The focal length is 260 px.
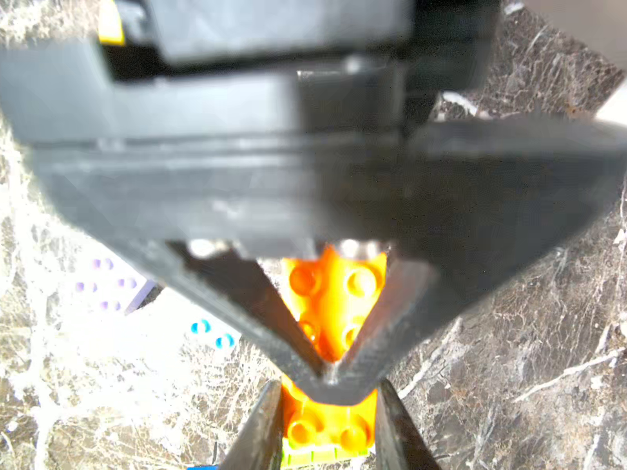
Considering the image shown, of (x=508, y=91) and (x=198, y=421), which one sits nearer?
(x=508, y=91)

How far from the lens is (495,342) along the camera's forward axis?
0.18 meters

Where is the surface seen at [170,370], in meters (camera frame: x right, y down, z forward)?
(-0.097, 0.087, 0.182)

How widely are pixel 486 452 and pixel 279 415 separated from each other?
20.5cm

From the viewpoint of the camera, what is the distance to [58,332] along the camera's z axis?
17.9 centimetres

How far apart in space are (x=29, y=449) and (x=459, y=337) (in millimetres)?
310

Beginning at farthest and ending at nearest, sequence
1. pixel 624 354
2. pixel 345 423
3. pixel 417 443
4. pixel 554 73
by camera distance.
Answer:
pixel 624 354, pixel 554 73, pixel 345 423, pixel 417 443

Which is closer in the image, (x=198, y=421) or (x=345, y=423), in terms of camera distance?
(x=345, y=423)

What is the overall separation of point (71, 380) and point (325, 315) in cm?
21.2

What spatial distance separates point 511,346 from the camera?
0.592 ft

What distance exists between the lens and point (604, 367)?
0.598 feet

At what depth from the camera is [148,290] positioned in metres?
0.17

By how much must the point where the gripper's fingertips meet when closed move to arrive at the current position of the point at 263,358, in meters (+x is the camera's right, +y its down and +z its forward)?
(-0.038, 0.027, 0.087)

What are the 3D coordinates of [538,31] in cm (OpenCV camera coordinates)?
(13.7, -11.5, 15.8)

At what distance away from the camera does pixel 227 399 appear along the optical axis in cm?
18.4

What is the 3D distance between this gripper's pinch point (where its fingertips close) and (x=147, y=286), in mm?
128

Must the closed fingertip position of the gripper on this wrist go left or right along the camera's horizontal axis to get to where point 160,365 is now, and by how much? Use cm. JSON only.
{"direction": "left", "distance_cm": 10.8}

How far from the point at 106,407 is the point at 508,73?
33.5cm

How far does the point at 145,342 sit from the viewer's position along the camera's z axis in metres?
0.18

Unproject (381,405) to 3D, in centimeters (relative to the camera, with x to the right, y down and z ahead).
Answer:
(2.0, 4.8, 7.7)

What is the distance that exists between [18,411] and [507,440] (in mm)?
349

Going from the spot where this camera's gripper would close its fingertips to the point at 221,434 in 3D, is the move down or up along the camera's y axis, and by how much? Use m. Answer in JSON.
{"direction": "down", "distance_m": 0.080}

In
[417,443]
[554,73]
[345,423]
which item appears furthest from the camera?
[554,73]

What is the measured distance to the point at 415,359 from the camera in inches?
7.14

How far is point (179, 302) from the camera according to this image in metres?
0.18

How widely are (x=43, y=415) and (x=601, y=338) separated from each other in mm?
396

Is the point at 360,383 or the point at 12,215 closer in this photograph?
the point at 360,383
